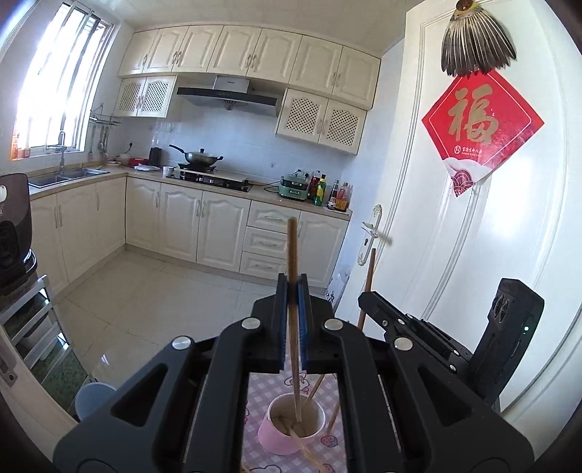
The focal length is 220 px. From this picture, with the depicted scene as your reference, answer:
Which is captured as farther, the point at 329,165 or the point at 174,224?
the point at 329,165

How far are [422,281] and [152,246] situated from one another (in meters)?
2.095

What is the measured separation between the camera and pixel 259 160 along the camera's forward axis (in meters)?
2.155

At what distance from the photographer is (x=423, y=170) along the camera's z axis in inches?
23.63

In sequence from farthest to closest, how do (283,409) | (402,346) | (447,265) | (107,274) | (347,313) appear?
1. (107,274)
2. (347,313)
3. (447,265)
4. (283,409)
5. (402,346)

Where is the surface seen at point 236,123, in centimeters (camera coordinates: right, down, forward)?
(-55.9, -99.7, 203.1)

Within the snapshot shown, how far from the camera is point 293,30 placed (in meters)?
1.436

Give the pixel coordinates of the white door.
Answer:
[527,237]

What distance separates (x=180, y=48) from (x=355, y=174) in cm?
205.0

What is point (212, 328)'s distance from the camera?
50.63 inches

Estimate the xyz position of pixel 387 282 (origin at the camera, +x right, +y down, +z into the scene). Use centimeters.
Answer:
(32.2, 19.6, 69.6)

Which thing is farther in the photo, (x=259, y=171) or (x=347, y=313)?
(x=259, y=171)

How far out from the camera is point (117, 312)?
106.2 cm

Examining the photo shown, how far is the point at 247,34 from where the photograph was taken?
1.431 metres

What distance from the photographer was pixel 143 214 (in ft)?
5.550

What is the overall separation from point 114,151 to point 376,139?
2649 mm

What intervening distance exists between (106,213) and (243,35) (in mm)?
1931

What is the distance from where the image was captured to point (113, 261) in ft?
4.982

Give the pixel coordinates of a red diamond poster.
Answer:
(482,122)
